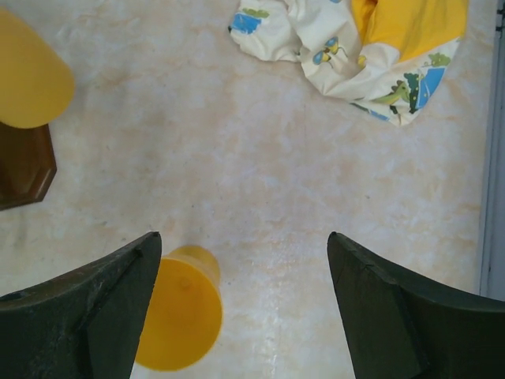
The forward offset of the cloth seen at (x=379, y=55) from the gripper's fingertips along the approach axis is 26.9cm.
For alignment with the cloth seen at (x=379, y=55), the direction of travel is right.
